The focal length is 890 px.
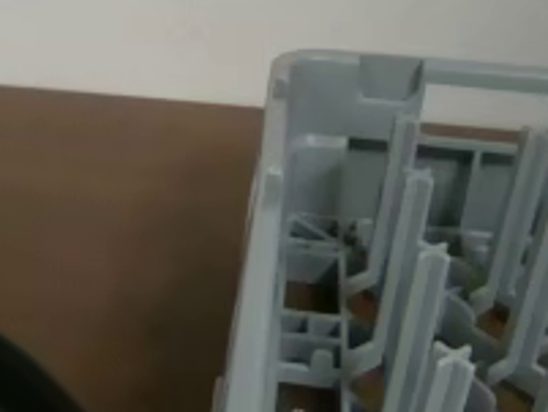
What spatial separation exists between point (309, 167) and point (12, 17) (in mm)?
275

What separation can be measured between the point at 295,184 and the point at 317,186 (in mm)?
11

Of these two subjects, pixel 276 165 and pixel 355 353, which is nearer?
pixel 276 165

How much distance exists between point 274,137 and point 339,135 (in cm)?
10.9

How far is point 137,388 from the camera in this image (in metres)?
0.365

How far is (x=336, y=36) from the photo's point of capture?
608 millimetres

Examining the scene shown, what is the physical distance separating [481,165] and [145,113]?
0.243 m

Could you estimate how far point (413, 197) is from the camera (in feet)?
1.144

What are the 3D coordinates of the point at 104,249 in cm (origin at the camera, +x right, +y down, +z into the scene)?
(-8.8, 2.3, 45.4)

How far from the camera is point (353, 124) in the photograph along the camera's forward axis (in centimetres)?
44.6

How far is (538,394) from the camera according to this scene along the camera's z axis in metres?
0.365

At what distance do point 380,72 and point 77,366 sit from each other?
19.9 centimetres

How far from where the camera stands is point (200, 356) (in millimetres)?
388

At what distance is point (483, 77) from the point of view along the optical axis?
1.431 ft

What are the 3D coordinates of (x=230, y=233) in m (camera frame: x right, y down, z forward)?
(-0.025, 0.015, 0.483)

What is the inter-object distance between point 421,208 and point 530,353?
79 millimetres

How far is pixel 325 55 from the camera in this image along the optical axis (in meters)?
0.434

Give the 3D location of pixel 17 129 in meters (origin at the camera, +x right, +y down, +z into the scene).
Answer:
(-0.169, -0.051, 0.567)

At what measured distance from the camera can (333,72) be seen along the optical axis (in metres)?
0.434
